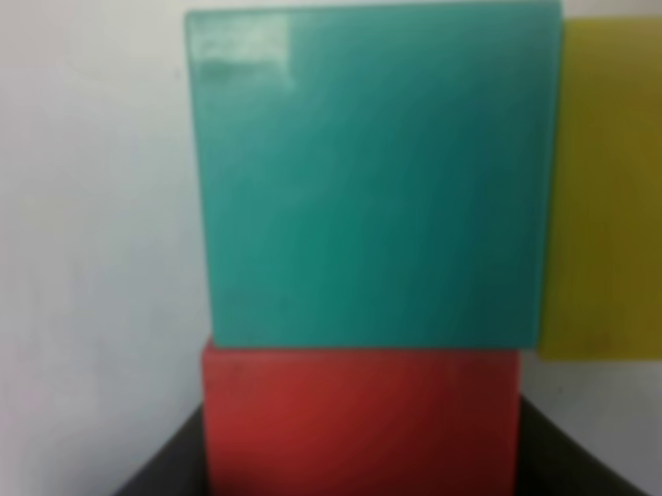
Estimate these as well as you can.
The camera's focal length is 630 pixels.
The z-distance from the camera to the teal cube @ (372, 176) is eight centimetres.
Judging by eye, the surface at (50, 61) is ten centimetres from the camera.
Between the surface at (32, 60) and the surface at (433, 266), the one lying at greater depth is the surface at (32, 60).
The teal cube @ (372, 176) lies at a distance from the surface at (32, 60) of about six centimetres.
